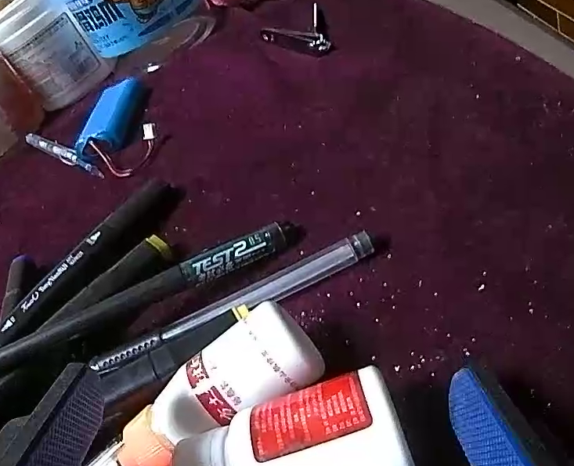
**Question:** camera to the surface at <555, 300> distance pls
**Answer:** Roughly 12.7 cm.

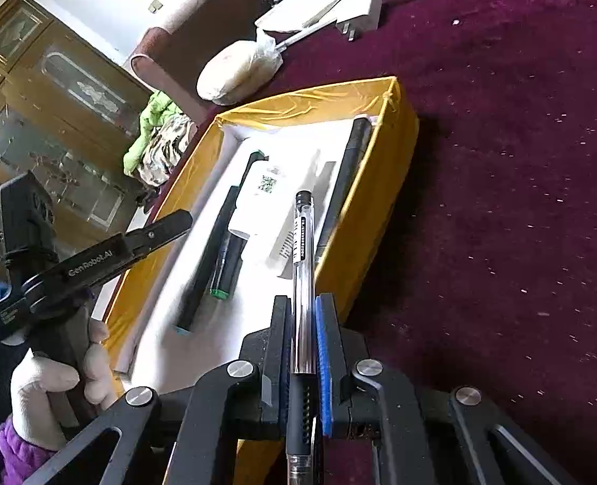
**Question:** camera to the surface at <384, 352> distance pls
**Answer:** Roughly 15.6 cm.

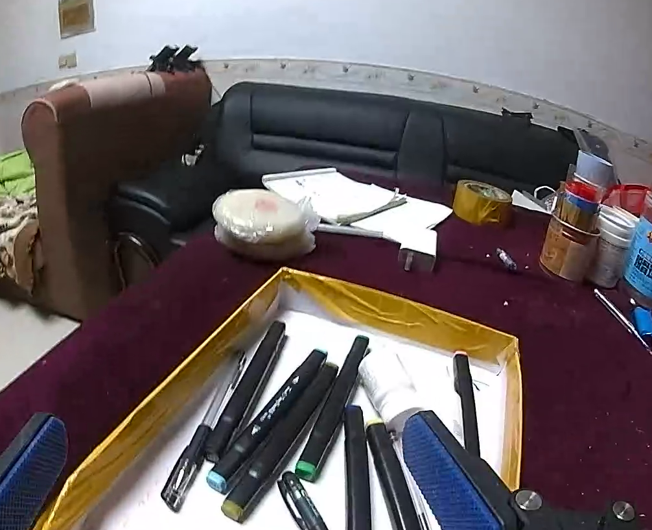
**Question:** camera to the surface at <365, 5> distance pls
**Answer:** Roughly 152.4 cm.

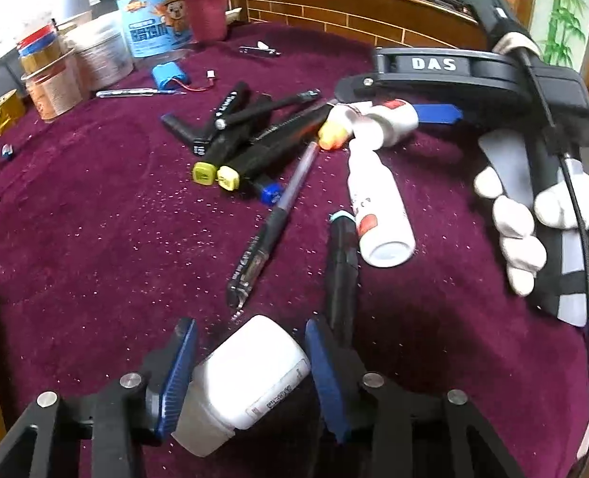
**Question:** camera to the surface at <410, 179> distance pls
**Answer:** Roughly 21.0 cm.

